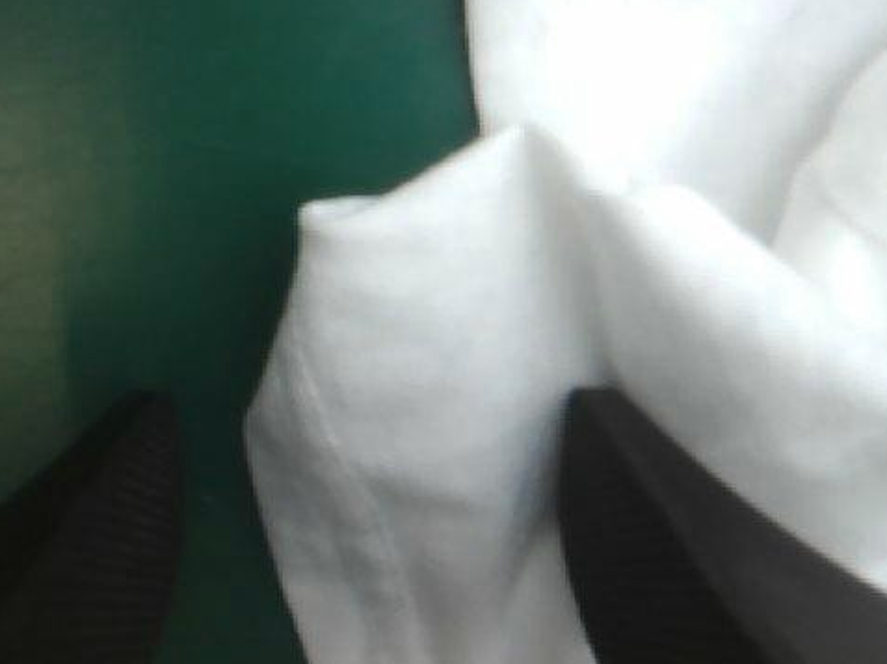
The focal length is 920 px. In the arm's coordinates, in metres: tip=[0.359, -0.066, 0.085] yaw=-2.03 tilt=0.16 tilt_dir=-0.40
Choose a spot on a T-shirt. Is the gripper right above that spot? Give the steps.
T-shirt: at (417, 317)
Going straight down, the gripper lands at: (384, 454)
Gap right in the picture ≈ 0.004 m
Gap up in the picture ≈ 0.021 m
Picture right, in the arm's axes = (cos(yaw), sin(yaw)) = (cos(-2.03), sin(-2.03)) = (-0.443, -0.896)
Picture up, in the arm's axes = (-sin(yaw), cos(yaw)) = (0.896, -0.443)
Move = gap right × picture right + gap up × picture up = 0.004 × (-0.443, -0.896) + 0.021 × (0.896, -0.443) = (0.017, -0.013) m
Goal = tip + move = (0.359, -0.066) + (0.017, -0.013) = (0.376, -0.079) m
Length of the move = √(0.017² + (-0.013)²) = 0.021 m
Lined up (within 0.02 m)? 0.021 ≥ 0.02, so no
